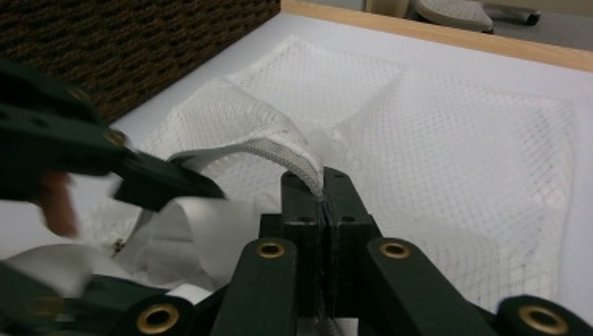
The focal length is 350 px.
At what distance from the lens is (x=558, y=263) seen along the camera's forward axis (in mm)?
190

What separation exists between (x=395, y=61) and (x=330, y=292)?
31.5 cm

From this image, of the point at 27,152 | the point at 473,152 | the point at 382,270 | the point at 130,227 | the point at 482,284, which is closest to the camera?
the point at 382,270

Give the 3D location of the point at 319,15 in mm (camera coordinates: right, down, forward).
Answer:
(30, -201, 455)

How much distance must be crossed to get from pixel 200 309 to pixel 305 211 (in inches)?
1.39

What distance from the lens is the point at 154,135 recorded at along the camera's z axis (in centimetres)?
27.7

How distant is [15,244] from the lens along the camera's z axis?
20.6 cm

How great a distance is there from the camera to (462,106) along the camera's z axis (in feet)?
0.953

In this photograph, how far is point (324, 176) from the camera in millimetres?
109

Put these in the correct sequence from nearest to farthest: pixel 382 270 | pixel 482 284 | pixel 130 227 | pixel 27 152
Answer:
1. pixel 382 270
2. pixel 27 152
3. pixel 482 284
4. pixel 130 227

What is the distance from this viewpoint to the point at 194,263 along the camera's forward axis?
0.139m

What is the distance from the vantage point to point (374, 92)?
31.0 cm

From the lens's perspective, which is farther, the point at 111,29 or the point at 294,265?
the point at 111,29

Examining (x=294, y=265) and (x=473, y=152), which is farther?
(x=473, y=152)

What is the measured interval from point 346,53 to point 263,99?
0.379ft

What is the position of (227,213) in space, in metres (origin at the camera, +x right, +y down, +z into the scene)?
(-0.027, 0.017, 0.131)

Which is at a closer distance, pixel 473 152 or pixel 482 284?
pixel 482 284

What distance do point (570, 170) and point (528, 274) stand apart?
94 mm

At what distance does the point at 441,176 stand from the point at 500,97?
0.387ft

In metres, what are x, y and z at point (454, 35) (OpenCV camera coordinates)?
(0.188, -0.158, 0.419)

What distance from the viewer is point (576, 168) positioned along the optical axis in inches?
9.46

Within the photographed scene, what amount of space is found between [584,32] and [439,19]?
0.643 m

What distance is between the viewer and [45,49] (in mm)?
230
